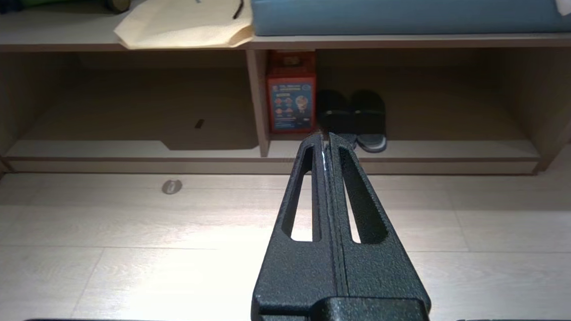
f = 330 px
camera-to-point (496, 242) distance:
796 mm.
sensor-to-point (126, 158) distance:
972 mm.
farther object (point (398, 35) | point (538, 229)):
Point (538, 229).
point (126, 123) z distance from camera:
1072 mm.
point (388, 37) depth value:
691 mm.
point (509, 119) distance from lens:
1000 mm.
